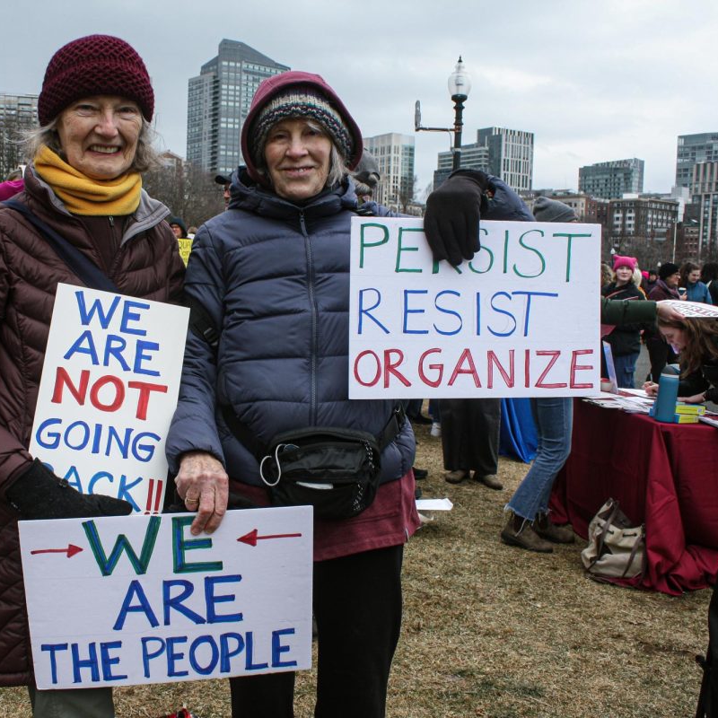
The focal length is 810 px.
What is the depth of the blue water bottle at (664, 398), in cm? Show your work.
Opposite edges: (668, 373), (663, 422)
Real size ≈ 26.0 cm
Size in pixels = √((668 − 663)² + (422 − 373)²) = 49 px
Distance = focal length × real size / size in pixels = 810 × 26.0 / 49 = 429.8 cm
